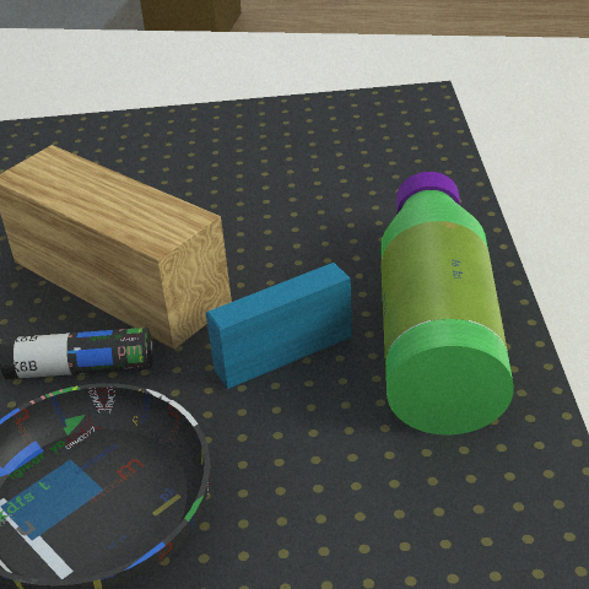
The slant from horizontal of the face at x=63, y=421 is 50°.
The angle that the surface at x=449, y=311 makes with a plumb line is 88°.
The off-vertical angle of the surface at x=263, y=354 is 0°.
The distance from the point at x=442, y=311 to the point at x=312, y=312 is 2.5in.
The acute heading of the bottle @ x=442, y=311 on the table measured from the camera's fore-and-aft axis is 5°.
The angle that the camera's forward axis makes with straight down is 51°.
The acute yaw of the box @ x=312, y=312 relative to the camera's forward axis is 63°.
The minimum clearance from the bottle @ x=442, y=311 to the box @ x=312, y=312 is 0.5in.
